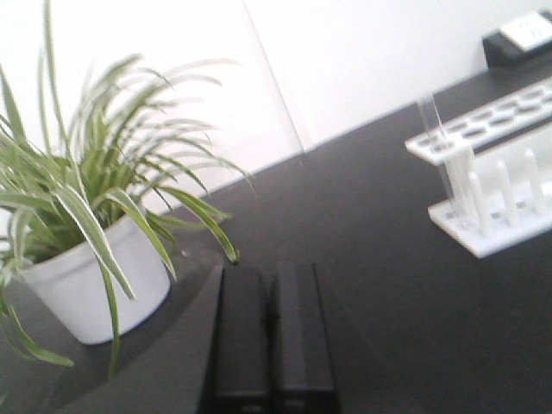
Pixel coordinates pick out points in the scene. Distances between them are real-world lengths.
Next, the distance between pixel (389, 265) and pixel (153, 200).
approx. 635 millimeters
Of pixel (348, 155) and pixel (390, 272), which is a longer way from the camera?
pixel (348, 155)
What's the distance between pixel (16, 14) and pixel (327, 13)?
approx. 603 millimeters
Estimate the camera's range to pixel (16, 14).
approx. 813 millimeters
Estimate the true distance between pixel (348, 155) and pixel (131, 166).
approx. 411 millimeters
